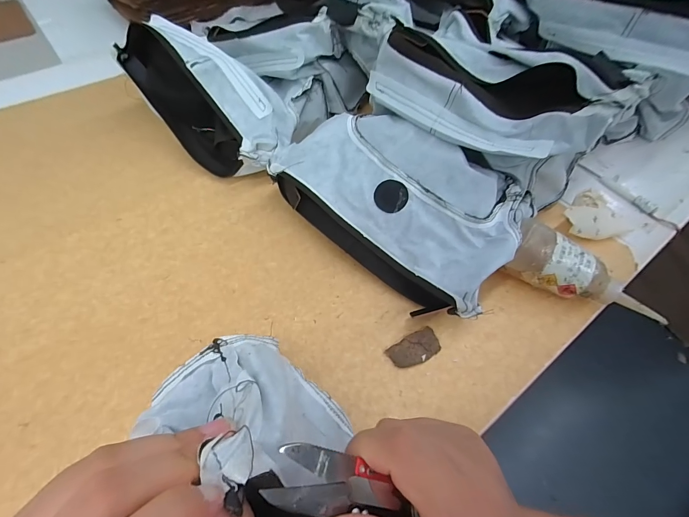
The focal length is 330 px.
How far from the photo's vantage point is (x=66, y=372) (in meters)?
0.325

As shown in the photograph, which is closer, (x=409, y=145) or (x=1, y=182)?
(x=409, y=145)

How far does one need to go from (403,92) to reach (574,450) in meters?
1.567

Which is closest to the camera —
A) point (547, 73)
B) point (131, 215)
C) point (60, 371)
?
point (60, 371)

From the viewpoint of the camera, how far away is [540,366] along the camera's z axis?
0.334 meters

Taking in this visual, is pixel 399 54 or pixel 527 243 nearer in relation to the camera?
pixel 527 243

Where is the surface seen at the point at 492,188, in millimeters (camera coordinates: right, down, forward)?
(169, -80, 374)

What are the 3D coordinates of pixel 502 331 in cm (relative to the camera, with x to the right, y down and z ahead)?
(17.1, 7.9, 35.4)

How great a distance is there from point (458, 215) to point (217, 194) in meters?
0.322

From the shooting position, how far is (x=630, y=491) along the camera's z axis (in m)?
1.165

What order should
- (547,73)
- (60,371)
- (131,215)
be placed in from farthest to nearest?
(131,215) → (547,73) → (60,371)

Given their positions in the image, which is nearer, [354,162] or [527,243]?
[527,243]

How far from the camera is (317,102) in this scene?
498mm

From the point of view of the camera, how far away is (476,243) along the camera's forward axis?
35.0 cm

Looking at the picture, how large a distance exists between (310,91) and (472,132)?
250 millimetres

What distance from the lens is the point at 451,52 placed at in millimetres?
417

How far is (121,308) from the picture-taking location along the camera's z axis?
0.365 metres

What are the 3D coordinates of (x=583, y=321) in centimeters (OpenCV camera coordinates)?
(26.2, 6.9, 36.1)

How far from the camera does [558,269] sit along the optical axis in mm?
345

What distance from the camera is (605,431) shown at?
4.089 ft

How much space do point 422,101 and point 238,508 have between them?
0.420 meters

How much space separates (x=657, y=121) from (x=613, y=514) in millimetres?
1415

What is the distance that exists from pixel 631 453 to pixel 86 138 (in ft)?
5.864
